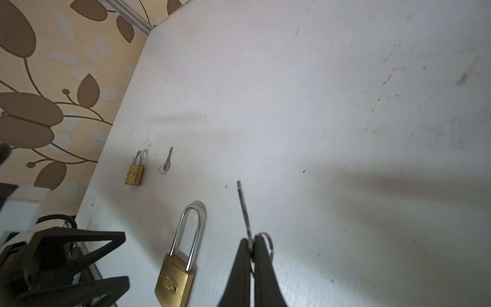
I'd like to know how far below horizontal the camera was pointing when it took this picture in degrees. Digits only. 49
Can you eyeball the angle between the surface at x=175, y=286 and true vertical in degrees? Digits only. 86
